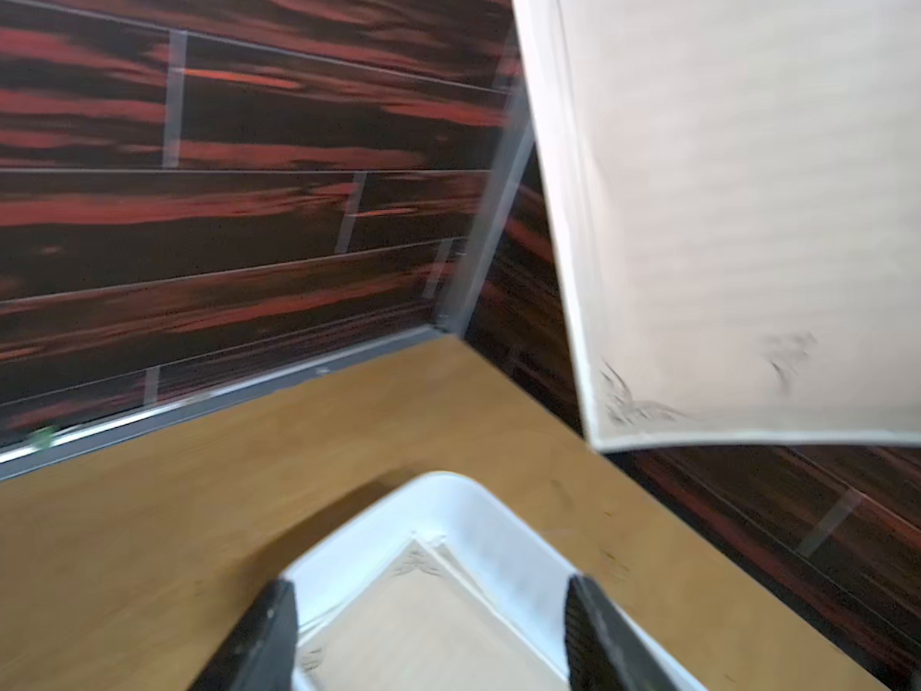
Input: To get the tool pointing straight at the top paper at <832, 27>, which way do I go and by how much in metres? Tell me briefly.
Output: That's 0.146 metres to the right and 0.088 metres up.
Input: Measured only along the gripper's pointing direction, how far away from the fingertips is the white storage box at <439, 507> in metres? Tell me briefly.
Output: About 0.315 metres, forward only.
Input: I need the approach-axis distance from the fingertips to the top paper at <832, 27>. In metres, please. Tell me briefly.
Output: It's 0.143 metres.
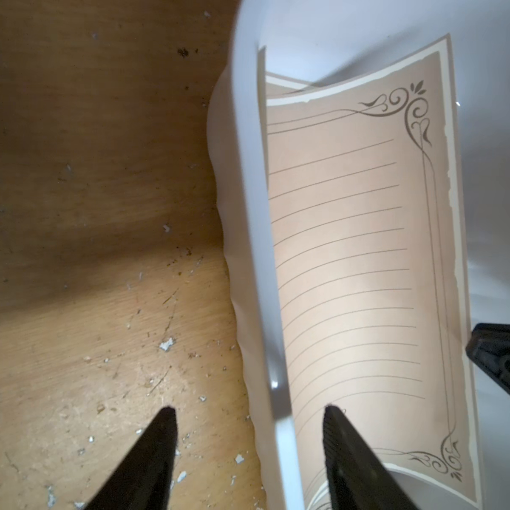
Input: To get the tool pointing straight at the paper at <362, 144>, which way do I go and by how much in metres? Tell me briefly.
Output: That's 0.075 metres to the right and 0.067 metres up.
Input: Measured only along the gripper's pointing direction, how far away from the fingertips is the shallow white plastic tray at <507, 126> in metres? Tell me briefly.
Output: About 0.149 metres, forward only.
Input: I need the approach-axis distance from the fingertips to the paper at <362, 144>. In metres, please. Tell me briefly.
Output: It's 0.128 metres.
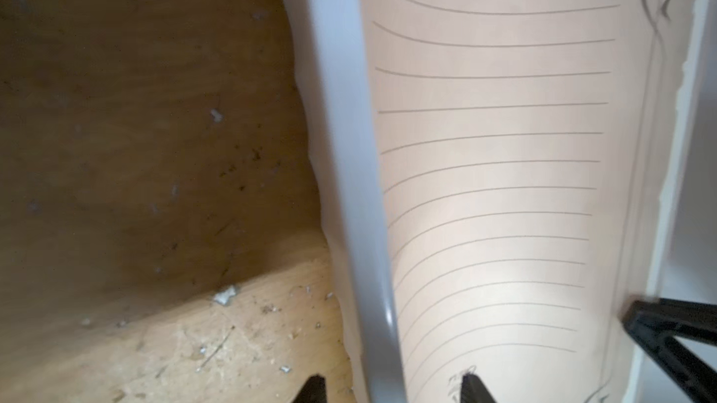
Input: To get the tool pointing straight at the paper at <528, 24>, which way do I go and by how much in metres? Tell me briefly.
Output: That's 0.058 metres to the right and 0.088 metres up.
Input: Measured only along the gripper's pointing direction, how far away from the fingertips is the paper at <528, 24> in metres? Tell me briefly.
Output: About 0.089 metres, forward only.
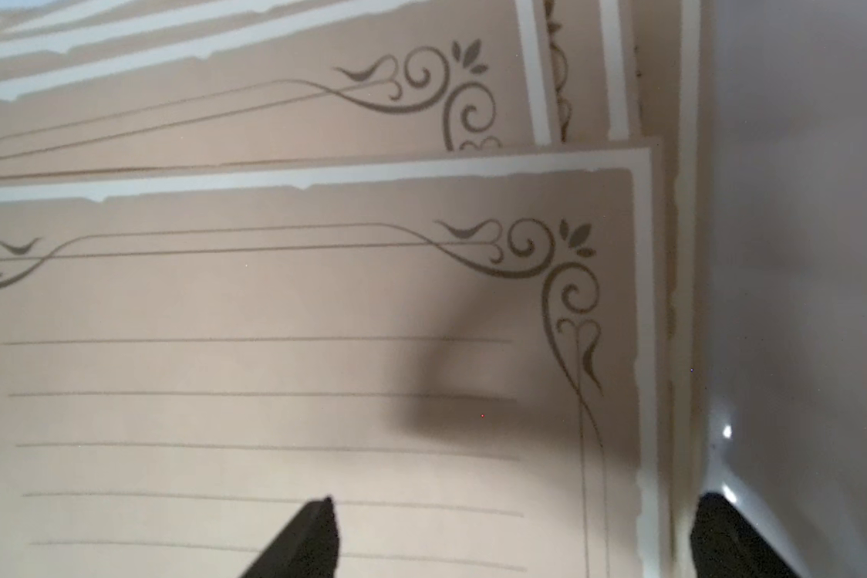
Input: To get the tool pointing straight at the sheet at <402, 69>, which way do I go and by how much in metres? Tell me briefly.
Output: That's 0.021 metres to the left and 0.069 metres up.
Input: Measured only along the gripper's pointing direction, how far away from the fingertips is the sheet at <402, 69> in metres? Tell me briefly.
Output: About 0.042 metres, forward only.
